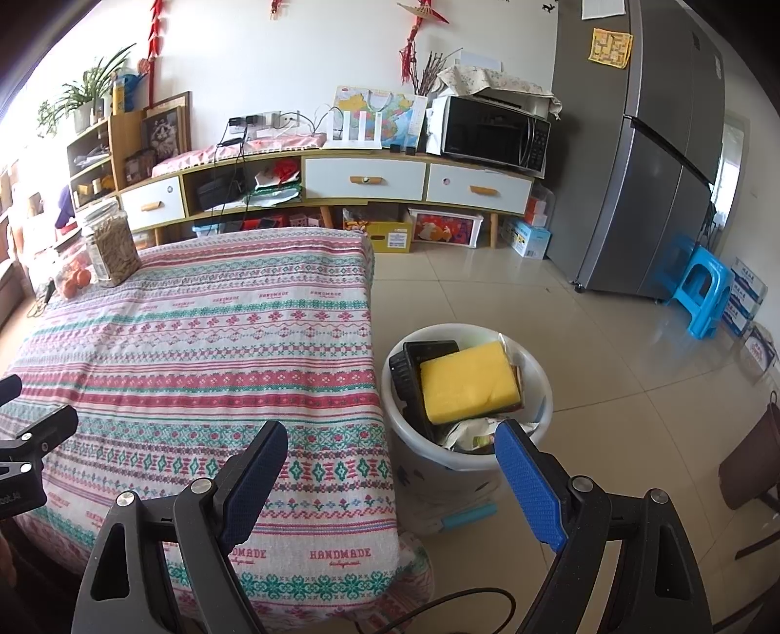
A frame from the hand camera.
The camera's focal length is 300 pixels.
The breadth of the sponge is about nine centimetres.
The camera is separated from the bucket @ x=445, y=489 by thirty-two centimetres.
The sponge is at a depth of twenty-seven centimetres.
